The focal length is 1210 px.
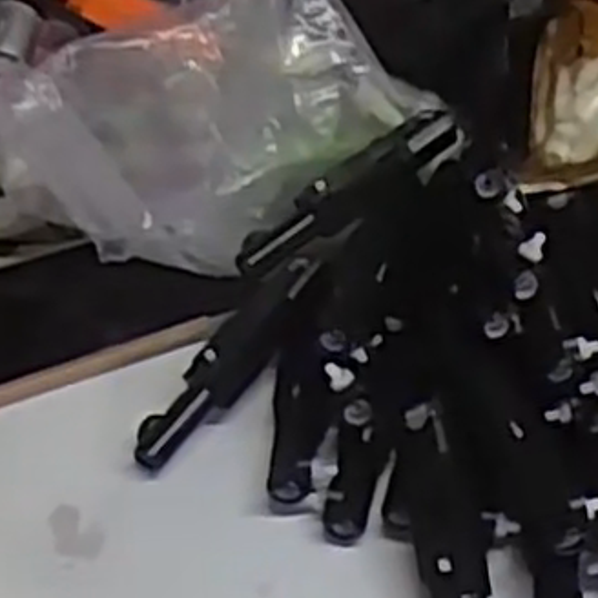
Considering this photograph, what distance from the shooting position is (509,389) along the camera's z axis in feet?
1.589

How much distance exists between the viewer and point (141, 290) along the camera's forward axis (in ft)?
1.966

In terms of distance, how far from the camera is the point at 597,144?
543 millimetres

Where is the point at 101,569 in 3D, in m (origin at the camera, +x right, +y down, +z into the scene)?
(-0.076, 0.106, 0.483)

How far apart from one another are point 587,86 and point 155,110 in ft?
0.674

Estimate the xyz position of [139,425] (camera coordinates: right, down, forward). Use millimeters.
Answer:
(-67, 54, 527)

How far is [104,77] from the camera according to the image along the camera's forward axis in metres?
0.535

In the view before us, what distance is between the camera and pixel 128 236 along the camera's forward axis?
1.776 ft

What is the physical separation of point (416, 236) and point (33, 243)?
0.193 metres

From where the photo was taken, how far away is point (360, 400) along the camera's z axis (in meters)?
0.481

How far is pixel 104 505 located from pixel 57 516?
0.062ft

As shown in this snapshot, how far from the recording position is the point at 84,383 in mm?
546

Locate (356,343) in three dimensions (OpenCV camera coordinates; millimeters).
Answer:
(24, 18, 492)

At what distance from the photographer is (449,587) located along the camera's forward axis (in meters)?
0.447

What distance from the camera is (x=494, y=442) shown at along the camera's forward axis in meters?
0.481
